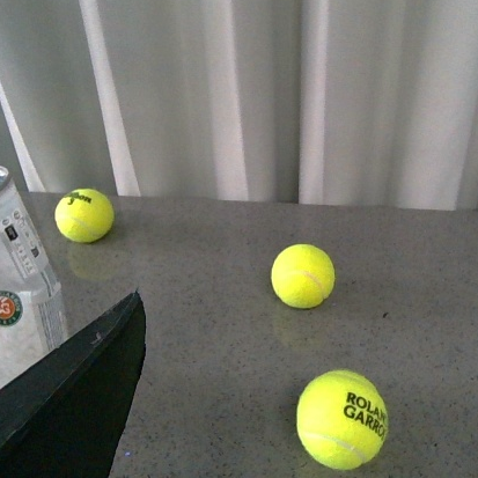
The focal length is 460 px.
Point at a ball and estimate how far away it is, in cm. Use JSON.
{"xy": [342, 411], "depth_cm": 31.4}
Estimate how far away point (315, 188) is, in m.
0.70
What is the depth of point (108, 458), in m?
0.09
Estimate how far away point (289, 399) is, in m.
0.40
